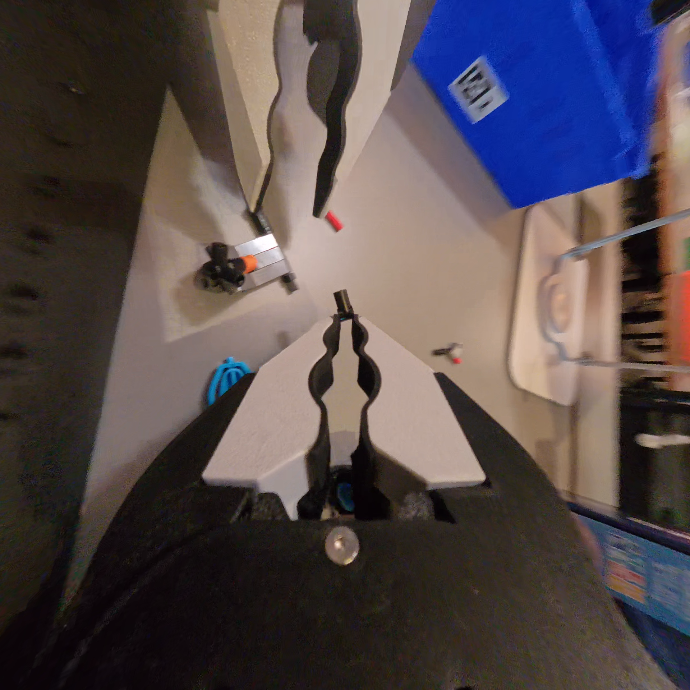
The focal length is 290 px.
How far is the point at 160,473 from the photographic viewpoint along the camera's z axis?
64mm

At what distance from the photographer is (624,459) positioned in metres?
1.11

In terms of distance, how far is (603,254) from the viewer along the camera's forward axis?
1.577ft

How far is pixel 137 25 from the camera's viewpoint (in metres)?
0.13

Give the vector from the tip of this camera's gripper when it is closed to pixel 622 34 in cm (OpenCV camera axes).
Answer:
(29.7, -31.7, 15.7)

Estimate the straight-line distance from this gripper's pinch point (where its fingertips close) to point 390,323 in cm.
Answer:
8.1

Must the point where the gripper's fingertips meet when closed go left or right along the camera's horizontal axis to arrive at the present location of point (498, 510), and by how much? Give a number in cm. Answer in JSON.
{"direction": "right", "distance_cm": 3.0}

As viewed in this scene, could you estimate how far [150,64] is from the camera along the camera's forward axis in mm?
133

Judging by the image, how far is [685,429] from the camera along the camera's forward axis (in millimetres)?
998

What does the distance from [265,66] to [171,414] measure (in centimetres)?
15.2

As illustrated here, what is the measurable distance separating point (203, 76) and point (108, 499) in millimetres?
218

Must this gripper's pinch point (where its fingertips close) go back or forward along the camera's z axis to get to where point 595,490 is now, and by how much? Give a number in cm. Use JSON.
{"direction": "forward", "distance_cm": 27.9}

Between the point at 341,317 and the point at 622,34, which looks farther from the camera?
the point at 622,34

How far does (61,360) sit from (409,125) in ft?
0.93

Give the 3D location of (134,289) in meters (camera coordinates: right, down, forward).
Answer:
(-0.100, -0.027, 0.138)

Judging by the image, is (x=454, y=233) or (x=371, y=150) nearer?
(x=371, y=150)

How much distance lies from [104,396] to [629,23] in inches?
22.37

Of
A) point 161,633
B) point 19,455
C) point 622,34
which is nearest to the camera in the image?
point 161,633

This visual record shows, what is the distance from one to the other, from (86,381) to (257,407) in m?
0.09

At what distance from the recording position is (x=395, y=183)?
23.3cm

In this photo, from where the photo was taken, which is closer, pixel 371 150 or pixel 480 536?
pixel 480 536

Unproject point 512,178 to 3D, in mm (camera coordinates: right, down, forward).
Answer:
(172, -170, 296)

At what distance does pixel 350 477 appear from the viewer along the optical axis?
0.598 feet

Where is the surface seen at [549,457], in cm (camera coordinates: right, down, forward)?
(25.3, 13.9, 35.7)

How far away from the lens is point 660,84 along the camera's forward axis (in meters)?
1.35

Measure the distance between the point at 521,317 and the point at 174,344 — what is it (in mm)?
338

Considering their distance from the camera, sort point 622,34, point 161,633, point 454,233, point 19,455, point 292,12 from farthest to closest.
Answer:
1. point 622,34
2. point 454,233
3. point 292,12
4. point 19,455
5. point 161,633
